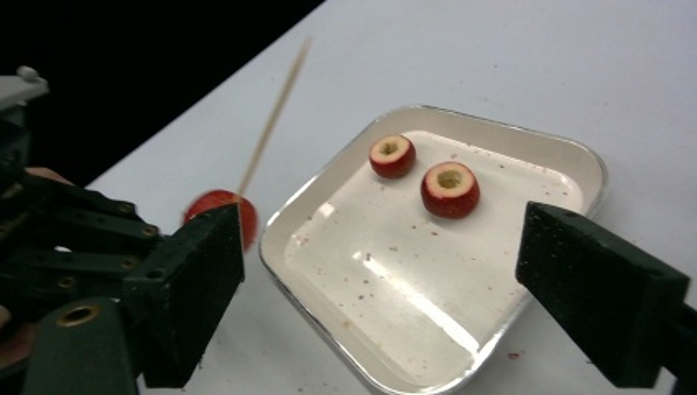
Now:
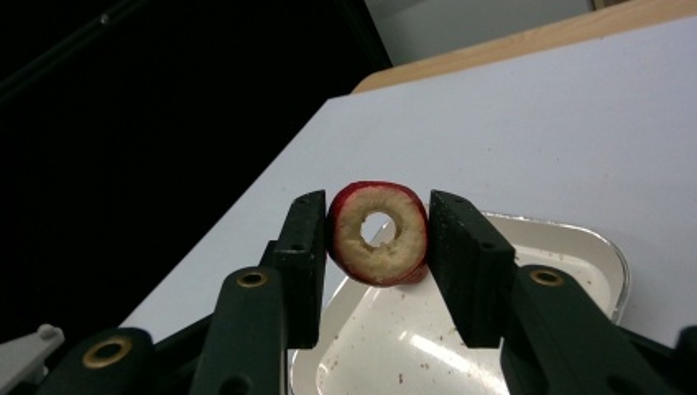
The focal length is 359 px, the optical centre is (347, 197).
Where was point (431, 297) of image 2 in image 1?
[411, 191]
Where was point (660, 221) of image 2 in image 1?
[645, 149]
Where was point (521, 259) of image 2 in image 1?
[506, 168]
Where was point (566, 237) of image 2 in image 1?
[555, 150]
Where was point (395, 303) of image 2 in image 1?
[373, 194]
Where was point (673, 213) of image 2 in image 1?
[659, 143]
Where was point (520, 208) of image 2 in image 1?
[514, 123]
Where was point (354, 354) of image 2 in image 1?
[325, 234]
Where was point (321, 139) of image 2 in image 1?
[319, 35]
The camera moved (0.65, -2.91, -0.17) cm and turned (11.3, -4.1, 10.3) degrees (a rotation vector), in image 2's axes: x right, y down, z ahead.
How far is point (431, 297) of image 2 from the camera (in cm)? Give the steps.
Match in image 1: (411, 191)
Lens distortion: small
Without the rotation = (411, 191) rotated by (-11.3, 4.1, -10.3) degrees = (443, 248)
Disparity in y = 248 - 297 = -49 px
Pixels from centre = 248 - 197 = 51 px
Depth = (focal length * move down - pixels from centre * move ahead) / disparity = (359 * (-2.91) - 51 * (-0.17)) / (-49) = (-1044.69 - (-8.67)) / (-49) = -1036.02 / (-49) = 21.1 cm
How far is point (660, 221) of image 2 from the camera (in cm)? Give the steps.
Match in image 1: (645, 149)
Lens distortion: small
Without the rotation = (645, 149) rotated by (-11.3, 4.1, -10.3) degrees = (676, 162)
Disparity in y = 162 - 221 = -59 px
Pixels from centre = 162 - 197 = -35 px
Depth = (focal length * move down - pixels from centre * move ahead) / disparity = (359 * (-2.91) - (-35) * (-0.17)) / (-59) = (-1044.69 - 5.95) / (-59) = -1050.64 / (-59) = 17.8 cm
